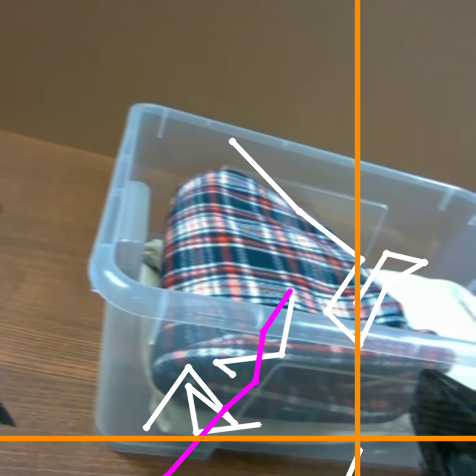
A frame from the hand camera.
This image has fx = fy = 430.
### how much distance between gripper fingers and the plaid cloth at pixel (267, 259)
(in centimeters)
20.4 cm

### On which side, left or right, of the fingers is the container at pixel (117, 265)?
left

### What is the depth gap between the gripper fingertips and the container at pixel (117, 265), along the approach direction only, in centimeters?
8.0 cm

